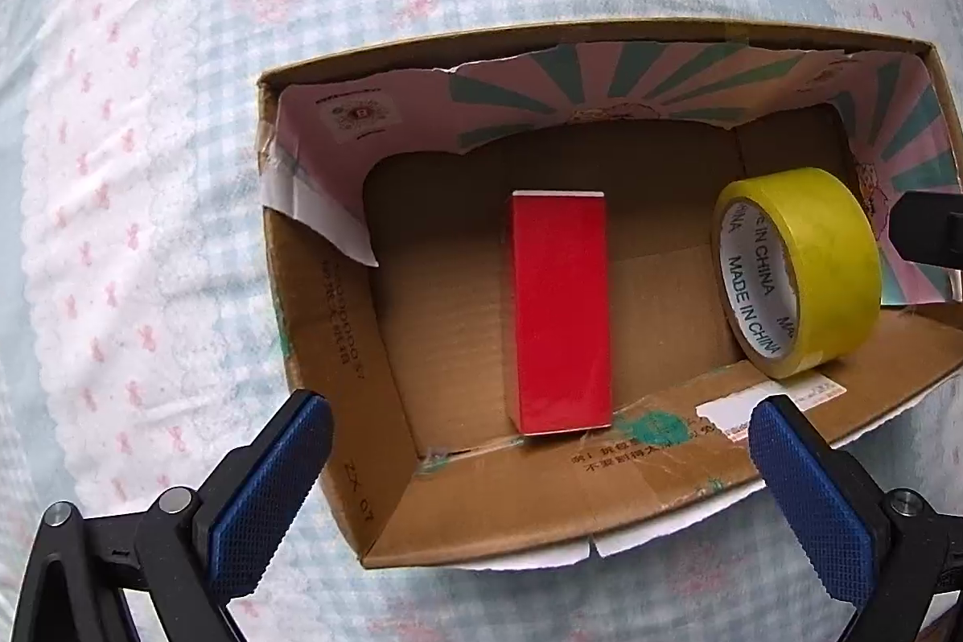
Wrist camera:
Suppose the image is cut in two down the middle and only the left piece is saved. Is the yellow tape roll in the saved piece?
=> No.
In the camera image, which one lacks the other on its left side: the yellow tape roll or the red block at column 553, row 298?
=> The red block.
